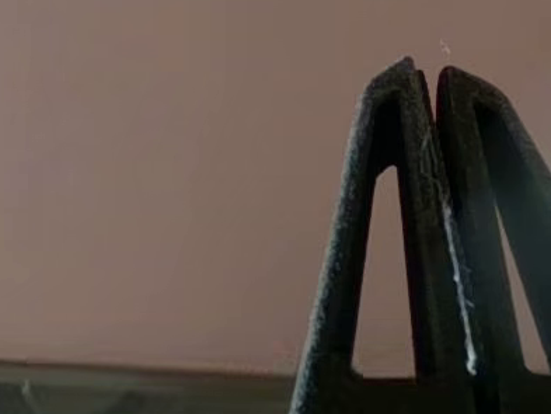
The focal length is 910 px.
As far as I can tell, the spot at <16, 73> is 73.3 cm from the camera.
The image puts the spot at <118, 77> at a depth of 72.8 cm.
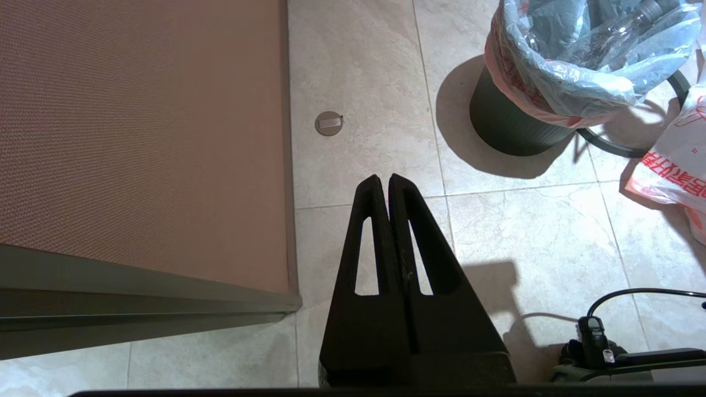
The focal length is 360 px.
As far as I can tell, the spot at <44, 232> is 14.6 cm from the camera.
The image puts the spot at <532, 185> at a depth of 72.3 cm.
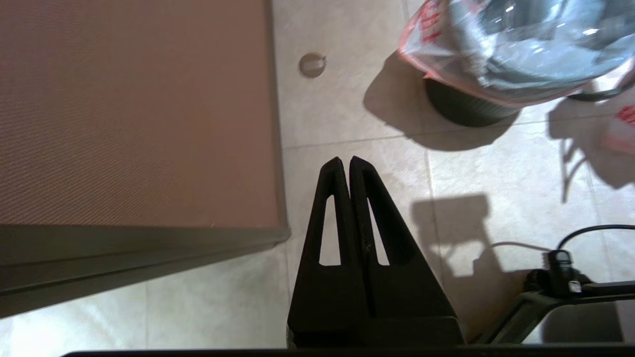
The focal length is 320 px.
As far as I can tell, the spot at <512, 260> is 62.5 cm from the camera.
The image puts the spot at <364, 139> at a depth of 68.6 cm.
